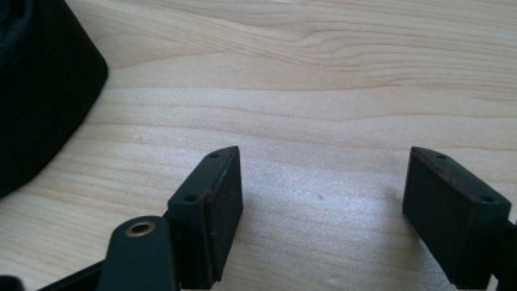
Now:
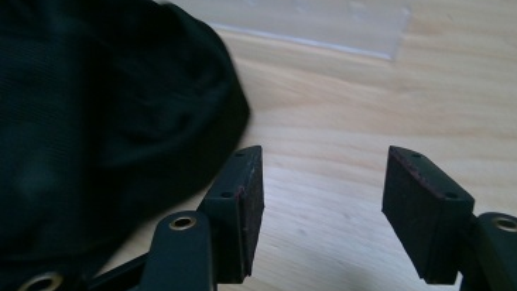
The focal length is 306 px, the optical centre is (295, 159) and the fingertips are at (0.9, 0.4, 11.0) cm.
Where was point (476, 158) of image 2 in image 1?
[397, 115]
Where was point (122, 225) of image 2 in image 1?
out of view
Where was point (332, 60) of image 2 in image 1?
out of view
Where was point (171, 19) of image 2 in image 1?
out of view
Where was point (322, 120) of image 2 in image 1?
[206, 76]
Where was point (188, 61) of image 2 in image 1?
out of view
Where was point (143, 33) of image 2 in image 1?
out of view
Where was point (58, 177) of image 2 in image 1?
out of view
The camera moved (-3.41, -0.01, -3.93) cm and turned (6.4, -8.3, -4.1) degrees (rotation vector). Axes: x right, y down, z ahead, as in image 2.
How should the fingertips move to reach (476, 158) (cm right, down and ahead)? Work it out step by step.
In image 1: (397, 115)
Lens distortion: small
Corrected for the turn = (397, 115) rotated by (-6.4, 8.3, 4.1) degrees = (450, 157)
Disparity in x = 450 − 476 = -26 px
Pixels from centre = 450 − 295 = 155 px
Depth = (focal length × move right − pixels from centre × move ahead) / disparity = (306 × (-3.41) − 155 × (-3.93)) / (-26) = (-1043.46 − (-609.15)) / (-26) = -434.31 / (-26) = 16.7 cm
Right of the camera = (x − centre x) × depth / focal length = (476 − 295) × 16.7 / 306 = 9.9 cm
Down from the camera = (y − centre y) × depth / focal length = (158 − 159) × 16.7 / 306 = -0.1 cm
Offset = (right, down, depth) − fingertips = (9.9, -0.1, 16.7) − (0.9, 0.4, 11.0) = (9.0, -0.5, 5.7) cm
Would the fingertips close on that exact spot? no
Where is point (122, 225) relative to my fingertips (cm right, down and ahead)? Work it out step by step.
In image 1: out of view, so can't triangulate
Depth ≈ 14.8 cm
Right of the camera = (x − centre x) × depth / focal length = (122 − 295) × 14.8 / 306 = -8.4 cm
Down from the camera = (y − centre y) × depth / focal length = (225 − 159) × 14.8 / 306 = 3.2 cm
Offset = (right, down, depth) − fingertips = (-8.4, 3.2, 14.8) − (0.9, 0.4, 11.0) = (-9.3, 2.8, 3.8) cm
Would the fingertips close on that exact spot? no
